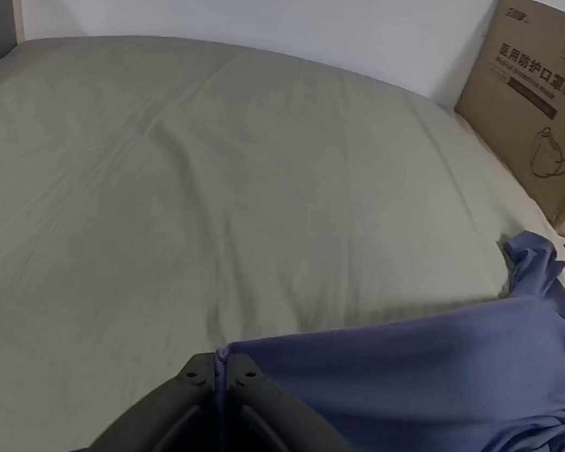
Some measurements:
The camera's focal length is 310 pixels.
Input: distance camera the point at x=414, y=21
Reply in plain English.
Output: The point at x=414, y=21 is at a depth of 76.9 centimetres.
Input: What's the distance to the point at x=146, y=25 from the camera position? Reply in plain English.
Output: From where the picture was taken, the point at x=146, y=25 is about 70.7 centimetres away.
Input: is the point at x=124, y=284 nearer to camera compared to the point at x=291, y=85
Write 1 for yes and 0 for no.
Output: 1
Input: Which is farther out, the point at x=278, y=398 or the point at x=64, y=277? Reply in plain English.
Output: Of the point at x=278, y=398 and the point at x=64, y=277, the camera is farther from the point at x=64, y=277.
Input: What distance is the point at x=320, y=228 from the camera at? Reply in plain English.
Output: The distance between the camera and the point at x=320, y=228 comes out to 31.3 centimetres.
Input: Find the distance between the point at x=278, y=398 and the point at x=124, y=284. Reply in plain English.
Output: The Euclidean distance from the point at x=278, y=398 to the point at x=124, y=284 measures 17.7 centimetres.
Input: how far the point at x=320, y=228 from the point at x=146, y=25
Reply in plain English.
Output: The Euclidean distance from the point at x=320, y=228 to the point at x=146, y=25 measures 82.1 centimetres.
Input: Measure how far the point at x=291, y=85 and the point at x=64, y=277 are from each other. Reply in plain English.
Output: The distance from the point at x=291, y=85 to the point at x=64, y=277 is 57.0 centimetres.
